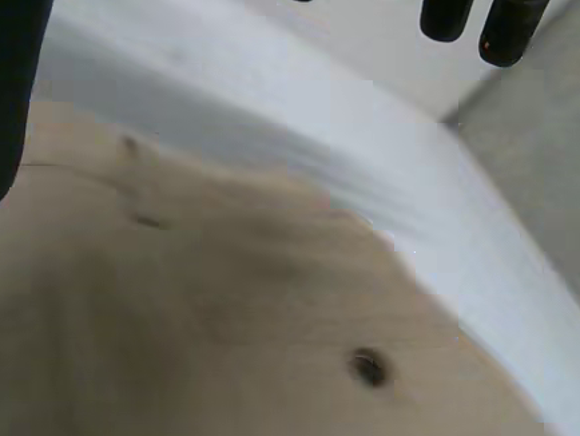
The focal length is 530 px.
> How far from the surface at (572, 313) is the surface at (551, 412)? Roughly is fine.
23 centimeters
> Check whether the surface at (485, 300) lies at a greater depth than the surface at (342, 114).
No
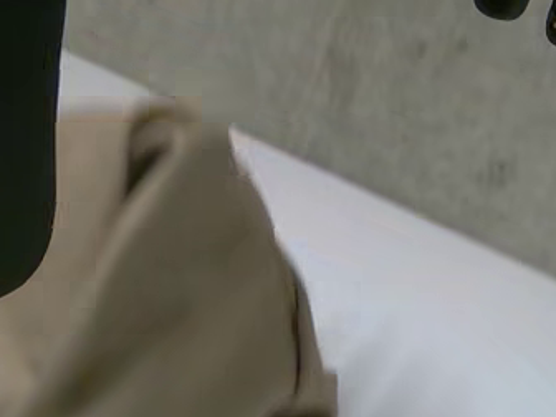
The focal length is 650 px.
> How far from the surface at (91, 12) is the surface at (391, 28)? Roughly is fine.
37 centimeters
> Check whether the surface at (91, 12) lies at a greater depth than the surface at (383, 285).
Yes
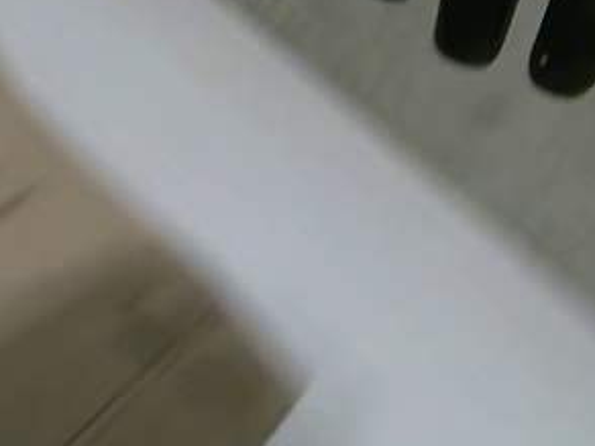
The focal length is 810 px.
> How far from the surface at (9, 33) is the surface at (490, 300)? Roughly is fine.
35 centimeters
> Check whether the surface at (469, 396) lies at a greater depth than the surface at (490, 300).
No
